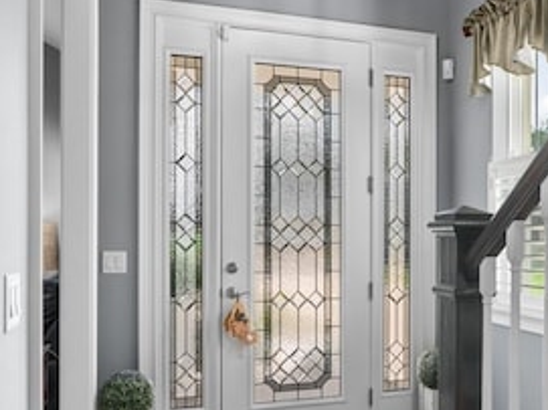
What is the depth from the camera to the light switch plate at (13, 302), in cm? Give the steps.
Edges: (12, 272), (12, 331)
Actual span across the view ≈ 12.2 cm
Span in the image = 331 - 272 = 59 px
Focal length ≈ 630 px
Distance from the camera = focal length × actual span / span in the image = 630 × 12.2 / 59 = 130.3 cm
